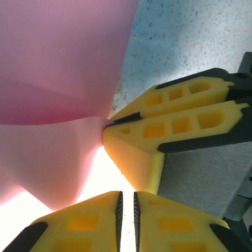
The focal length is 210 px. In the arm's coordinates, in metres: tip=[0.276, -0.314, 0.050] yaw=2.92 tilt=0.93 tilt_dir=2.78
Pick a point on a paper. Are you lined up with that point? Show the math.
Paper: at (37, 78)
Spot straight below the gripper: (79, 169)
Offset right in the picture ≈ -0.008 m
Offset up in the picture ≈ 0.052 m
Picture right, in the arm's axes = (cos(yaw), sin(yaw)) = (cos(2.92), sin(2.92)) = (-0.976, 0.220)
Picture up, in the arm's axes = (-sin(yaw), cos(yaw)) = (-0.220, -0.976)
Move = offset right * picture right + offset up * picture up = -0.008 * (-0.976, 0.220) + 0.052 * (-0.220, -0.976) = (-0.004, -0.053) m
Goal = tip + move = (0.276, -0.314) + (-0.004, -0.053) = (0.272, -0.367) m
Length of the move = sqrt((-0.004)^2 + (-0.053)^2) = 0.053 m
Lined up (within 0.02 m)? 0.053 >= 0.02, so no
